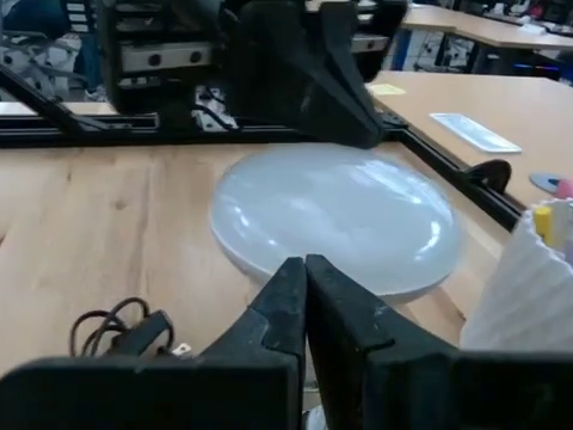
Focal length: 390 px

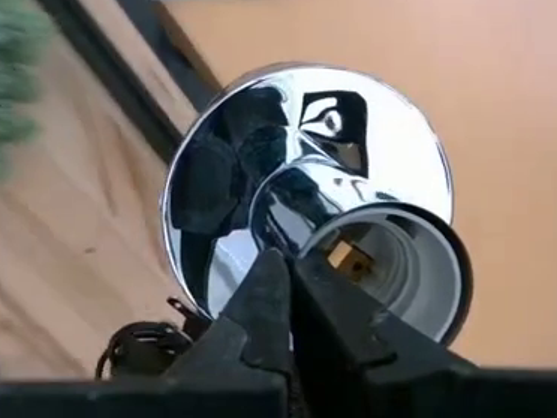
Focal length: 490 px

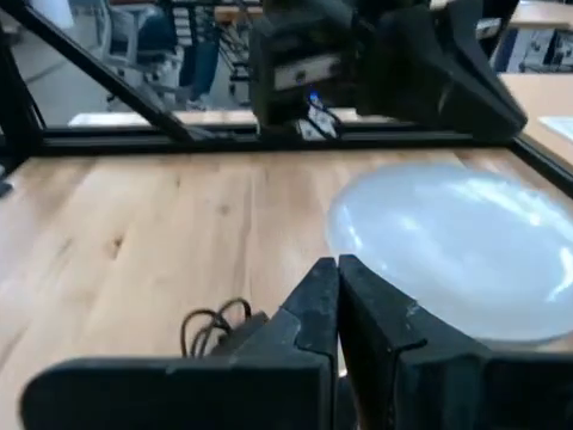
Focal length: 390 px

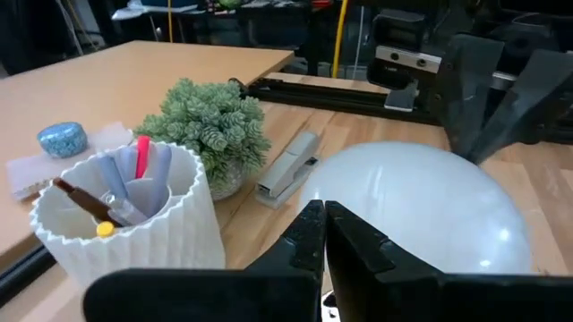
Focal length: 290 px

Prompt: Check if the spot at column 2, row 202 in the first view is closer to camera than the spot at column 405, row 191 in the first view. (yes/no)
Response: No

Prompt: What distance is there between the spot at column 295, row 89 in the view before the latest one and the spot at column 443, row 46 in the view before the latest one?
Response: 7.9 cm

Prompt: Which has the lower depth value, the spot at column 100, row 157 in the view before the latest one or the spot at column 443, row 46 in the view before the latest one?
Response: The spot at column 443, row 46 in the view before the latest one

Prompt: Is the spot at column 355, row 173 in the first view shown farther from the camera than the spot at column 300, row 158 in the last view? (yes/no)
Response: No

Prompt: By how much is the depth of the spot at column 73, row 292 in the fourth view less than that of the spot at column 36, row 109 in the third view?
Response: 28.0 cm

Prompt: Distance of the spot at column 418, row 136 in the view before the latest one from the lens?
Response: 57.6 cm

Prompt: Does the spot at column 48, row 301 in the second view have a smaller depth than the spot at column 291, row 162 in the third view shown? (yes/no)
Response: Yes

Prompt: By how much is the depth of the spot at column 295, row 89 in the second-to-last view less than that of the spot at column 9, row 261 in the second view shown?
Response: 12.2 cm

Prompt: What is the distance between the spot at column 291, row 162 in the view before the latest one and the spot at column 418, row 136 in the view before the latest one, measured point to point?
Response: 20.1 cm

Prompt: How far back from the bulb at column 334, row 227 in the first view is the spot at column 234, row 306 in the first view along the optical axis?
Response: 17.3 cm

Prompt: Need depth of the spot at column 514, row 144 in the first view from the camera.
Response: 69.6 cm

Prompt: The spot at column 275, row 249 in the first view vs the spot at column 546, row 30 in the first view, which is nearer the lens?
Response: The spot at column 275, row 249 in the first view

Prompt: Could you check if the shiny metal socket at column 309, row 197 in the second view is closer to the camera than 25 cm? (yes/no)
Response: Yes

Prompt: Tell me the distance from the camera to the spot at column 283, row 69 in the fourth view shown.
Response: 88.7 cm

